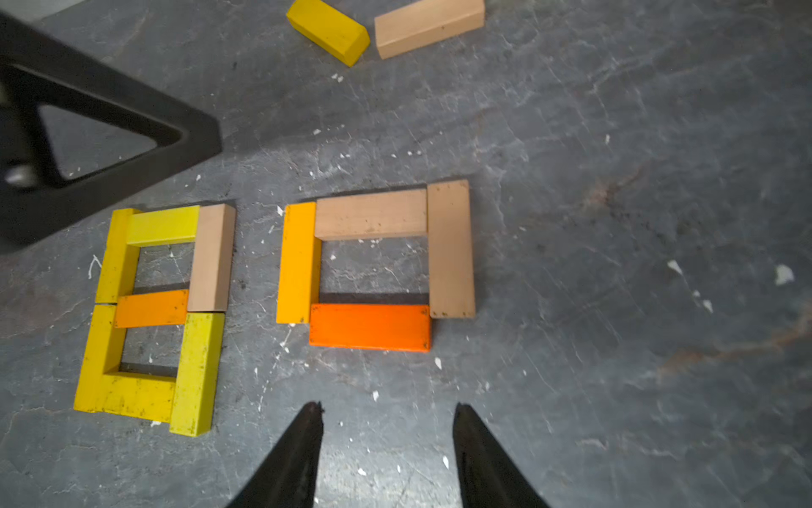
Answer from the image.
**How far apart are the fingertips and the yellow bar at (165, 226)?**
Around 29.2 centimeters to the yellow bar at (165, 226).

**How far apart are the fingertips and the yellow block at (193, 406)?**
Around 21.7 centimeters to the yellow block at (193, 406).

